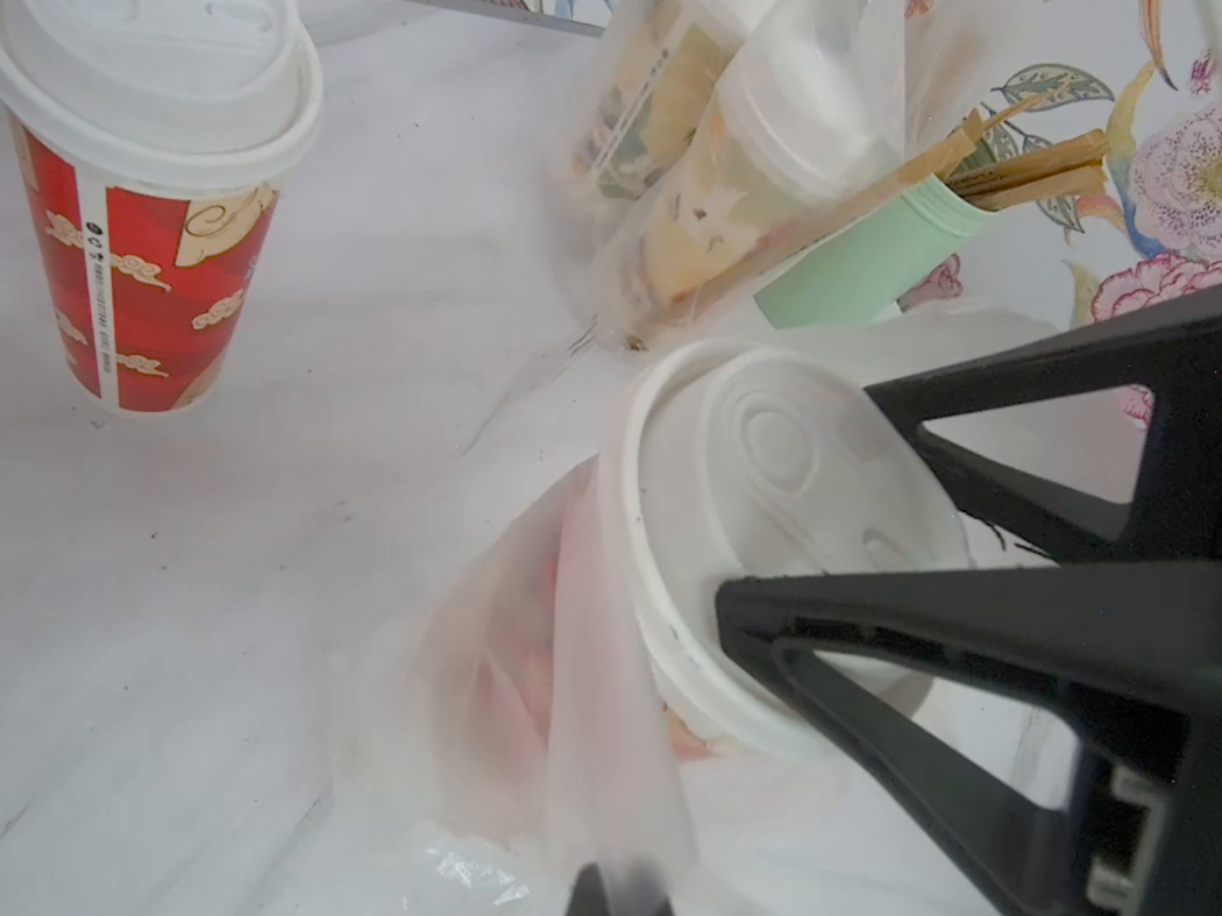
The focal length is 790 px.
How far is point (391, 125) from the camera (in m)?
0.482
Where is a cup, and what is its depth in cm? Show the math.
Position in the image: (140, 37)
Edge pixels: (24, 186), (322, 100)
Apparent size = sqrt((322 - 24)^2 + (186 - 100)^2) = 310 px
True size: about 8.8 cm
Distance from the camera = focal length * true size / apparent size = 790 * 8.8 / 310 = 22.4 cm
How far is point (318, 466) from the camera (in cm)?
37.3
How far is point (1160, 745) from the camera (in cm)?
8.9
